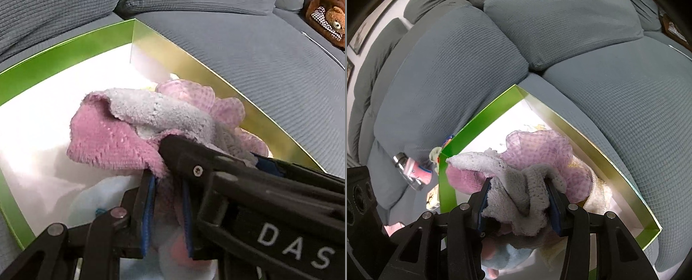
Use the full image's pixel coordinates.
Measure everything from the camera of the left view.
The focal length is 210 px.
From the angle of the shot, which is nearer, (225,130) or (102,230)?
(102,230)

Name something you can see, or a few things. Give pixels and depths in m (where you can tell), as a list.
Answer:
- open green box (53, 60): 0.170 m
- brown teddy bear (336, 19)

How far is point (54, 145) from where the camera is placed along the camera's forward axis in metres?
0.177

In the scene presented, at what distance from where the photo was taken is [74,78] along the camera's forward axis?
0.654 ft

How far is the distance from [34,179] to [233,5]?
2.009 feet

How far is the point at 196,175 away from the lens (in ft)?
0.288

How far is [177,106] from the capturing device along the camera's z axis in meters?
0.112

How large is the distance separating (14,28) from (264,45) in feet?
1.690

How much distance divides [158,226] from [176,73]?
0.516 ft

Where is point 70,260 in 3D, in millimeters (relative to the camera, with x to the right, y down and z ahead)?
(-39, 48, 64)

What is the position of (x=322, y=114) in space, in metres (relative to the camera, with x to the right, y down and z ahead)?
(0.296, -0.042, 0.328)

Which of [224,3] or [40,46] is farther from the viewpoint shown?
[224,3]

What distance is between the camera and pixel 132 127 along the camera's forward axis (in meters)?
0.114

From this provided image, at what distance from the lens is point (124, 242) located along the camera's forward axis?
69mm

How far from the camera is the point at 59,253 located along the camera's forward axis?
0.057 metres

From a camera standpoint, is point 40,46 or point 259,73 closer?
point 40,46

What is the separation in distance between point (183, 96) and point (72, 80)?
12.8cm

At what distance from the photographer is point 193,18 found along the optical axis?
411 mm
